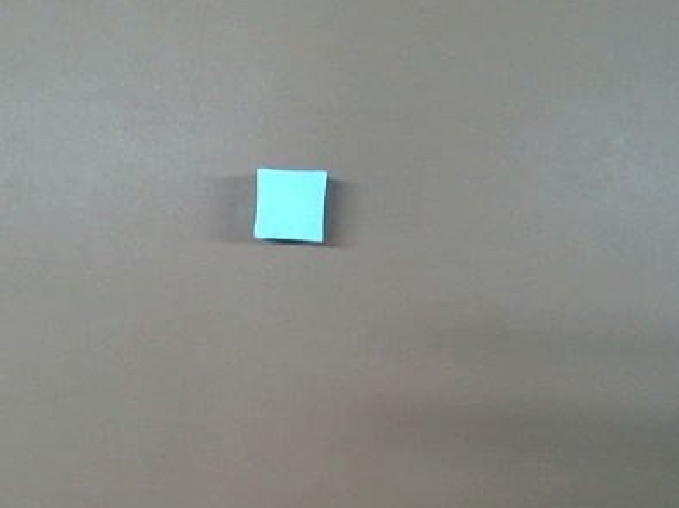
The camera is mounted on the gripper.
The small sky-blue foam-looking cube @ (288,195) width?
0.058 m
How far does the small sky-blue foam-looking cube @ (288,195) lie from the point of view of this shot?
0.573 m
